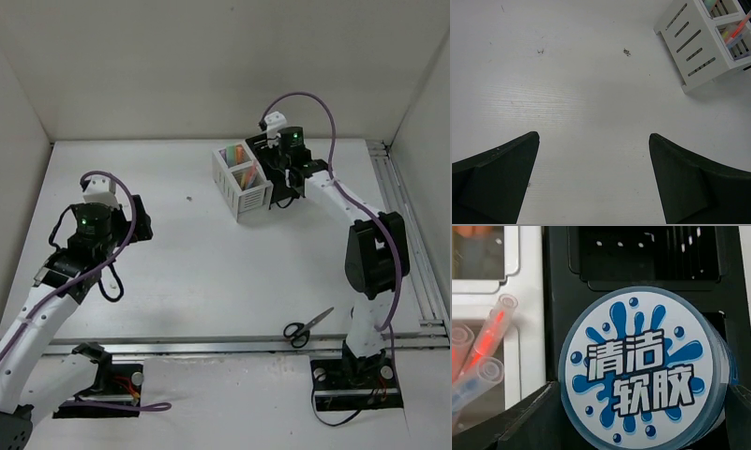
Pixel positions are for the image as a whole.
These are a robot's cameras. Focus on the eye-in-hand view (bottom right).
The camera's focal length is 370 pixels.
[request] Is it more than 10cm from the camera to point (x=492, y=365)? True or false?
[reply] true
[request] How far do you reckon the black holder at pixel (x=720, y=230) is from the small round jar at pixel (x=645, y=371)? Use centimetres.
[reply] 11
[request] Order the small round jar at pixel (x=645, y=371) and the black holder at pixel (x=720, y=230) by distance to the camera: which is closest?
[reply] small round jar
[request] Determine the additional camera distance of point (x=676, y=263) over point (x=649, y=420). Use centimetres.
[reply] 12
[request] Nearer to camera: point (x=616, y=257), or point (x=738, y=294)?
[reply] point (x=738, y=294)
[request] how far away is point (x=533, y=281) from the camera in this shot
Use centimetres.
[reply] 18
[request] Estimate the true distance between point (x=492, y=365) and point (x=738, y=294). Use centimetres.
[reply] 13
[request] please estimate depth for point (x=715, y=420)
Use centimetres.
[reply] 14
